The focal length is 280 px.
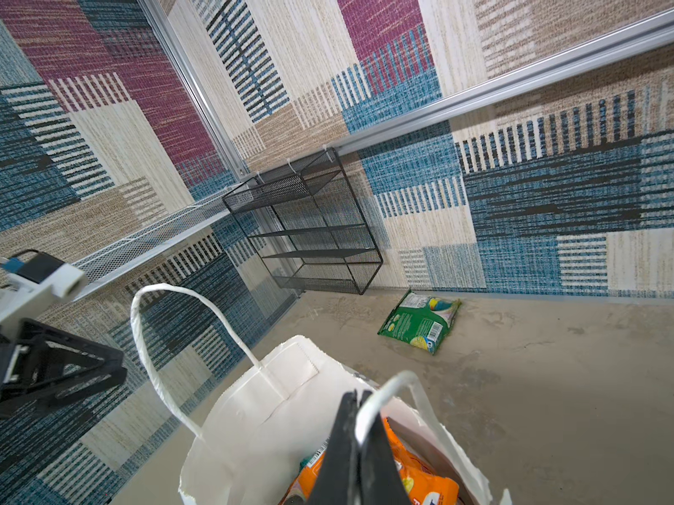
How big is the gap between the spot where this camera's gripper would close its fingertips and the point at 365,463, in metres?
0.029

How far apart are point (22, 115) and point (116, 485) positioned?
2.467ft

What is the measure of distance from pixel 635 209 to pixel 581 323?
190 millimetres

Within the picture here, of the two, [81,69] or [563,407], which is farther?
[81,69]

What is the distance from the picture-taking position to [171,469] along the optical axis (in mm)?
597

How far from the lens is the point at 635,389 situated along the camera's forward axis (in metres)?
0.347

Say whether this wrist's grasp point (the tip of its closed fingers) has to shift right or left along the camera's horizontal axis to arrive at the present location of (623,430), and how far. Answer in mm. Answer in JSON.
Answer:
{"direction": "right", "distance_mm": 341}

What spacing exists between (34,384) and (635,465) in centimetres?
59.2

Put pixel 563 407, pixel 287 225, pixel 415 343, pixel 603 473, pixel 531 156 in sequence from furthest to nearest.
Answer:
pixel 287 225 → pixel 415 343 → pixel 531 156 → pixel 563 407 → pixel 603 473

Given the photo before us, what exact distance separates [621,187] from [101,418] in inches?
42.68

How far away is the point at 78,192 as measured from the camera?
2.137 ft

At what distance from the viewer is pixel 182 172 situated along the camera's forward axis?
0.805 meters

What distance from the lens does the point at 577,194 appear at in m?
0.449

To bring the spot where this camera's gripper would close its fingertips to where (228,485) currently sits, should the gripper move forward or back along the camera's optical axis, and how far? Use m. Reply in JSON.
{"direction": "forward", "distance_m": 0.152}

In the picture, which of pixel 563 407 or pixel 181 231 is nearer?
pixel 563 407

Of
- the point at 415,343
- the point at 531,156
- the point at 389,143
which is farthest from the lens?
the point at 389,143

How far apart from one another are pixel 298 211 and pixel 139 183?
0.388 m

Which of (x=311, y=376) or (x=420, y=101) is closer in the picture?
(x=311, y=376)

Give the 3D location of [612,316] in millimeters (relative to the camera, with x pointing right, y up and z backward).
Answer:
(454, -99, -436)

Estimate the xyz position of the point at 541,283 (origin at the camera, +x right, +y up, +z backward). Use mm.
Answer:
(421, -58, -555)

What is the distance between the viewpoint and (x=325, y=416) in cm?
31.1

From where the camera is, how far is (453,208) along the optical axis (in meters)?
0.589

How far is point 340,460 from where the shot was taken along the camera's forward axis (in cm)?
6.7

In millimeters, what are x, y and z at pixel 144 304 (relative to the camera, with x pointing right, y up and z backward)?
(-465, -117, -727)

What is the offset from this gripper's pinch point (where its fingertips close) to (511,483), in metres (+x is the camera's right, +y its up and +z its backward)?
(0.206, -0.211, -0.236)

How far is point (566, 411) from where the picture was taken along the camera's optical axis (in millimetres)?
363

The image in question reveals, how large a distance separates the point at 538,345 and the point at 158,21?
3.601 feet
